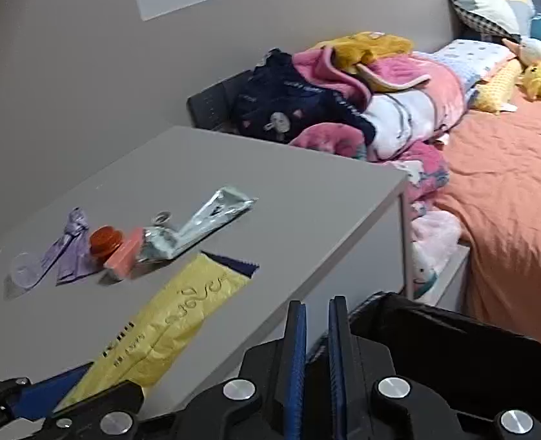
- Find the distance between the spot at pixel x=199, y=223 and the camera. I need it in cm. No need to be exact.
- Approx. 43 centimeters
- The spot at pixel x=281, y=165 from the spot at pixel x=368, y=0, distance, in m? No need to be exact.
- Approx. 0.88 meters
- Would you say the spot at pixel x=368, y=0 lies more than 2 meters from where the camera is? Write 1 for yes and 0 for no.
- 0
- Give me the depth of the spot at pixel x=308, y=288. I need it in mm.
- Approx. 350 millimeters
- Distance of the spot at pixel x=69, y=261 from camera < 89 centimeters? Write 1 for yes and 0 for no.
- 1
